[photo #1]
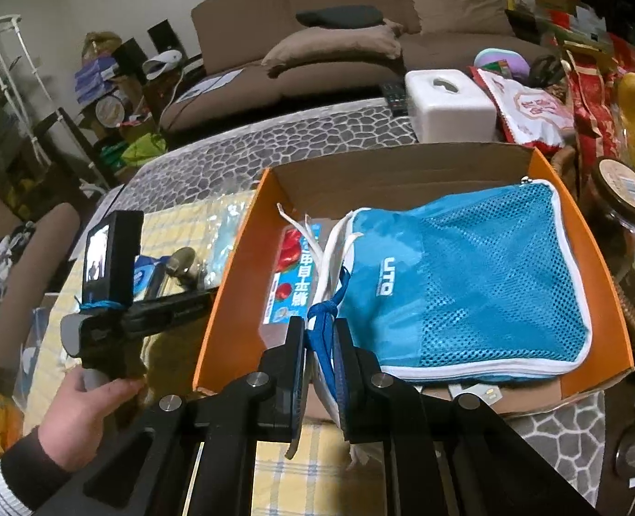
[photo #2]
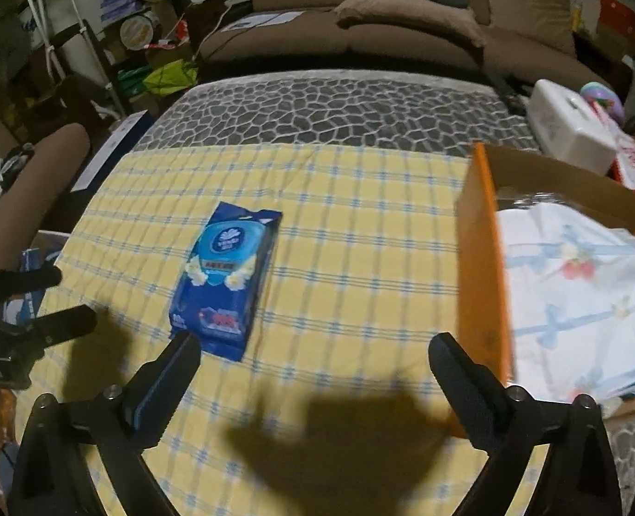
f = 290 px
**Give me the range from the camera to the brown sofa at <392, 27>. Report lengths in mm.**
694

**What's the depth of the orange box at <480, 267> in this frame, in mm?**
188

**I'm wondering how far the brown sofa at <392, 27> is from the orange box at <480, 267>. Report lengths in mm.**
935

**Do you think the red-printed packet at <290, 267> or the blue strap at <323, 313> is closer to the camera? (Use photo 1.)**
blue strap

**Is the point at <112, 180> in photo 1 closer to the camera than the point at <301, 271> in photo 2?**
No.

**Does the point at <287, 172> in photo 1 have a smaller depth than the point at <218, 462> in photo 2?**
No.

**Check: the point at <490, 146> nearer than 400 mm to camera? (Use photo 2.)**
Yes.

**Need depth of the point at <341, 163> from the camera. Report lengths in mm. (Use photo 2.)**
334

